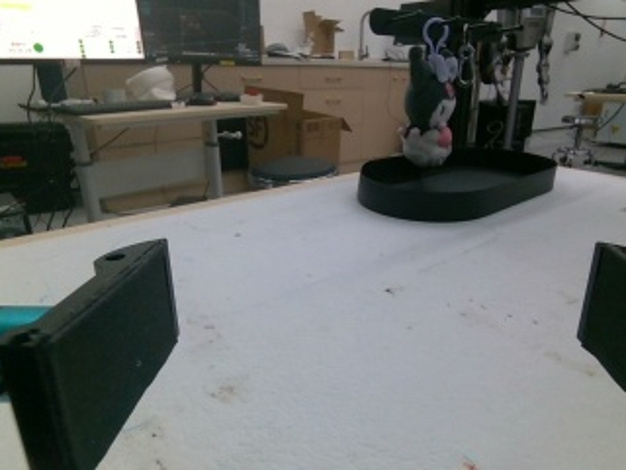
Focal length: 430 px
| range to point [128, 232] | 15.4 in |
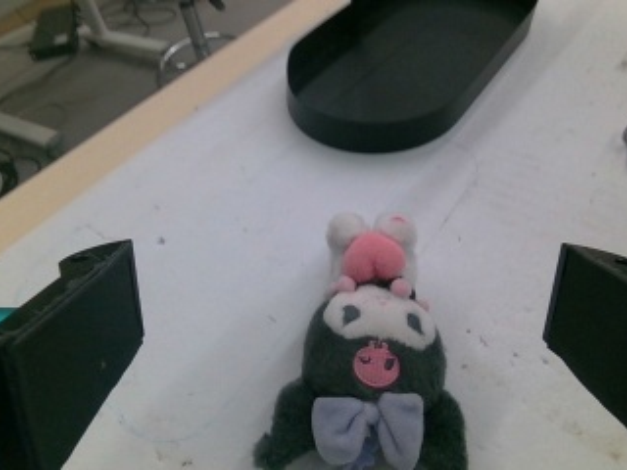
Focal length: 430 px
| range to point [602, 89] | 13.9 in |
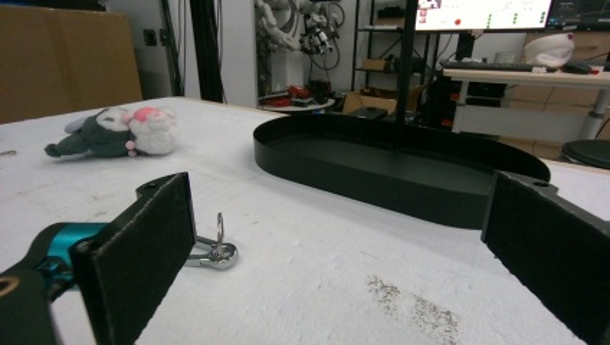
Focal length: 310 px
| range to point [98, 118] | 13.4 in |
